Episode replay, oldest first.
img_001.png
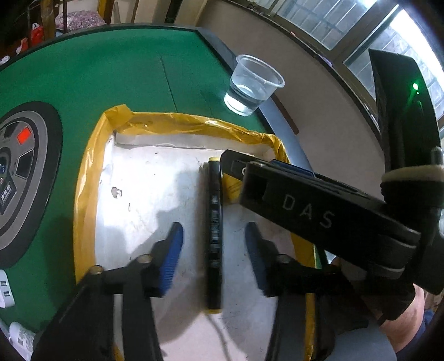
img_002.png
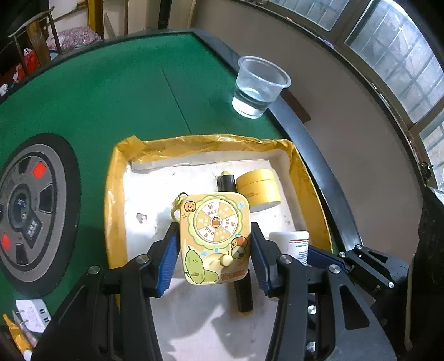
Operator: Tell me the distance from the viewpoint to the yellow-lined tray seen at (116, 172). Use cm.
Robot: The distance between the lens and the yellow-lined tray seen at (116, 172) is 11.4 cm.
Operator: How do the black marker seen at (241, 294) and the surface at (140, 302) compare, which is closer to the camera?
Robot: Depth-wise, of the black marker seen at (241, 294) and the surface at (140, 302), the nearer is the surface at (140, 302).
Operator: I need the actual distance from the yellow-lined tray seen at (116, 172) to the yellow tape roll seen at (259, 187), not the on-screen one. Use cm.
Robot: distance from the yellow-lined tray seen at (116, 172) to the yellow tape roll seen at (259, 187) is roughly 11.7 cm
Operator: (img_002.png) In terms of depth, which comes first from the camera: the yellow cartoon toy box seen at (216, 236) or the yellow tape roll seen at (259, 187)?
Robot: Between the yellow tape roll seen at (259, 187) and the yellow cartoon toy box seen at (216, 236), the nearer to the camera turns out to be the yellow cartoon toy box.
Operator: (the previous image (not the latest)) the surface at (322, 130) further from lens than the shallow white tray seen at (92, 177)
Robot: yes
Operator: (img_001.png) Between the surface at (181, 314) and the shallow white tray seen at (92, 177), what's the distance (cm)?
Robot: The surface at (181, 314) and the shallow white tray seen at (92, 177) are 12.8 cm apart.
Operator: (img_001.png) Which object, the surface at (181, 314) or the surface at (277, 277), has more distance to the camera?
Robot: Of the surface at (181, 314) and the surface at (277, 277), the one with the larger depth is the surface at (181, 314).
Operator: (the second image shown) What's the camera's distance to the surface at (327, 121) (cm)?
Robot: Along the camera's viewing axis, the surface at (327, 121) is 67.5 cm out.
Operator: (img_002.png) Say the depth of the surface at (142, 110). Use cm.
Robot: From the lens, the surface at (142, 110) is about 19.8 cm away.
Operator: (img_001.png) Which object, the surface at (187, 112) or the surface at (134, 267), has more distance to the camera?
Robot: From the camera's viewpoint, the farther of the surface at (187, 112) and the surface at (134, 267) is the surface at (187, 112).
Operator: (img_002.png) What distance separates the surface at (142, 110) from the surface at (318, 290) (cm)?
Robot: The 3D distance between the surface at (142, 110) and the surface at (318, 290) comes to 25.1 cm.
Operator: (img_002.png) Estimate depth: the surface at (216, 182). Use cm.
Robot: The surface at (216, 182) lies at roughly 17.5 cm from the camera.
